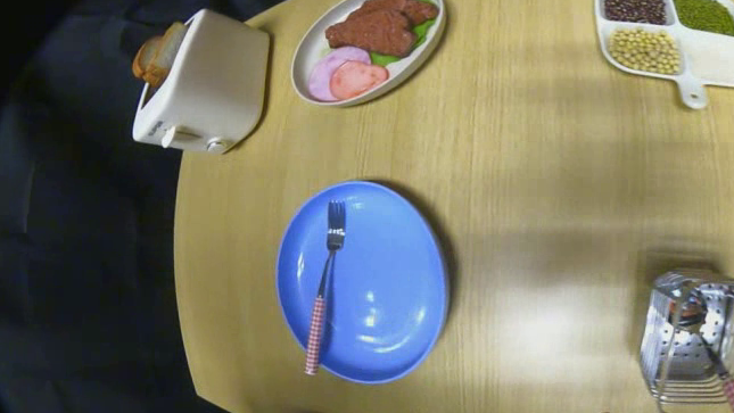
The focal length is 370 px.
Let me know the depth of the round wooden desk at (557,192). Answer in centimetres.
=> 27.9 centimetres
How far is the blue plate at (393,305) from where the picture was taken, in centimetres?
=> 34.5 centimetres
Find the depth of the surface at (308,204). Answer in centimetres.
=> 38.5 centimetres
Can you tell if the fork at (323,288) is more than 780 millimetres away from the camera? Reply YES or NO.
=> NO
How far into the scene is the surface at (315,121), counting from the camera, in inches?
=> 17.6 inches
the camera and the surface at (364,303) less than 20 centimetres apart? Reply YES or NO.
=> NO
